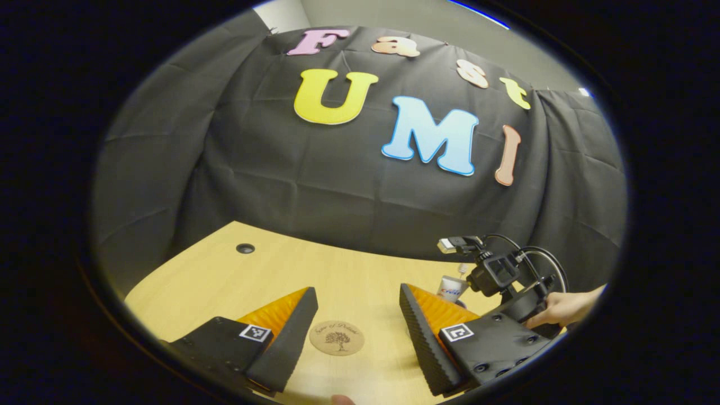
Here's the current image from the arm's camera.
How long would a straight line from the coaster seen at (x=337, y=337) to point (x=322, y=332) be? around 3.0 centimetres
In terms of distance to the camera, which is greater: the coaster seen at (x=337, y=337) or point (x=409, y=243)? point (x=409, y=243)
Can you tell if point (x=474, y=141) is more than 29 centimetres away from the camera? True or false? true
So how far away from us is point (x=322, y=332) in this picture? around 25.8 centimetres
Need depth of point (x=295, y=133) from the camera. around 69.2 centimetres
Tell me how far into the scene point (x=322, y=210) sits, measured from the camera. around 74.7 centimetres
